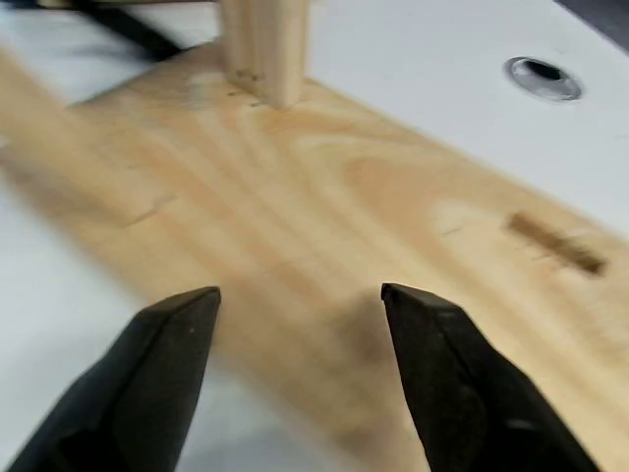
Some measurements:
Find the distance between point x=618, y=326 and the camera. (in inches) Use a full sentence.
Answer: The z-distance from the camera to point x=618, y=326 is 4.3 inches.
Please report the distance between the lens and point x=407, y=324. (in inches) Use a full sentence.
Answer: The distance between the lens and point x=407, y=324 is 3.3 inches.
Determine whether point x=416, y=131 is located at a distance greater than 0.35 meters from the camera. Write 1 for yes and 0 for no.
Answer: 0
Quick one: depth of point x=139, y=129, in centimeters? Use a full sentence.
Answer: Point x=139, y=129 lies at roughly 14.2 centimeters from the camera.
